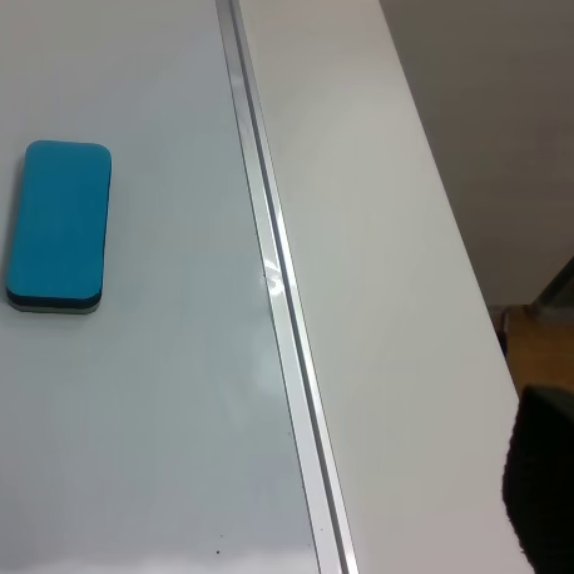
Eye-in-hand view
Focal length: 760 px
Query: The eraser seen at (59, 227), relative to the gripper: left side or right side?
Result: left
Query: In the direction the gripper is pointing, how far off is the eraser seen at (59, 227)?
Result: about 320 millimeters
